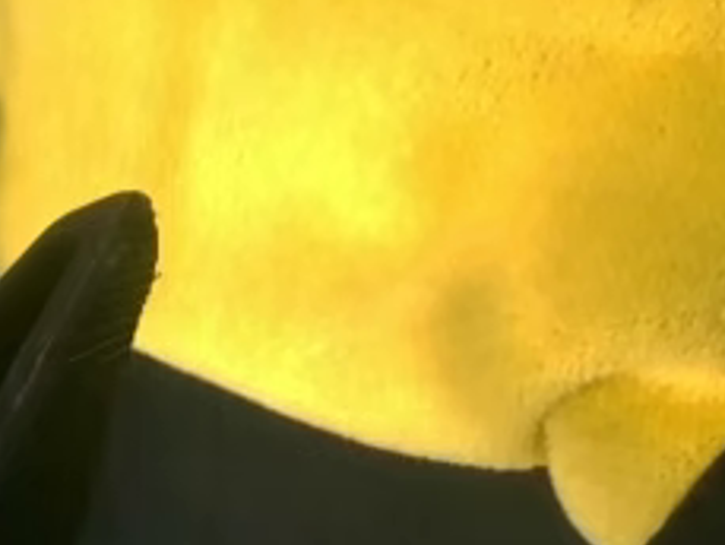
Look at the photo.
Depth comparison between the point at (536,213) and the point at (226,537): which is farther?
The point at (226,537).
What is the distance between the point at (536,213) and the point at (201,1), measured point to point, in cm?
It's about 8.7 cm.
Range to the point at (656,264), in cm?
I'd say 17.0 cm.
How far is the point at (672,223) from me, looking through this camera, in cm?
It's roughly 16.7 cm from the lens.
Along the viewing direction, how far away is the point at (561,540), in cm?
Somewhere near 19.6 cm.
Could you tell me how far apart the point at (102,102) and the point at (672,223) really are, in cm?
I'd say 13.4 cm.
